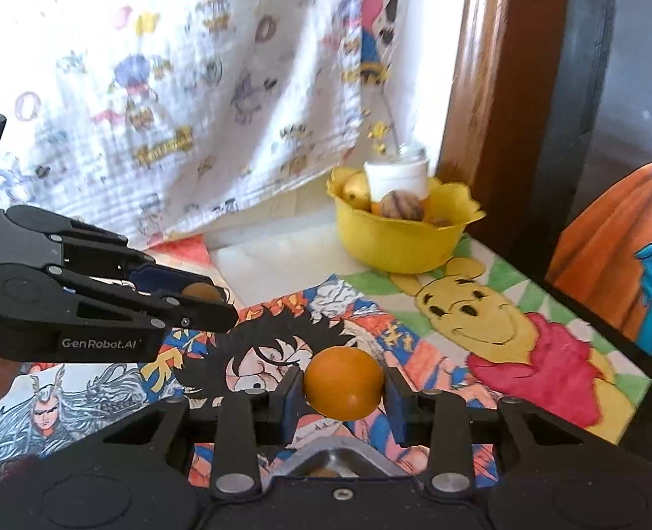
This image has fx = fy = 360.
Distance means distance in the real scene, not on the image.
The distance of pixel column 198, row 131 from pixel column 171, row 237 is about 14.2 cm.
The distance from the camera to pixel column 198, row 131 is 38.4 cm.
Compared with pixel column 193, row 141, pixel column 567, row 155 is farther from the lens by 18.4 cm.
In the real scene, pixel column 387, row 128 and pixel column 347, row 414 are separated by 45.4 cm, point to point.
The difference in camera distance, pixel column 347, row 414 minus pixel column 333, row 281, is -32.9 cm.
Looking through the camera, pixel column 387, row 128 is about 49.9 cm away.
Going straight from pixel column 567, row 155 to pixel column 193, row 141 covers 63.8 cm.
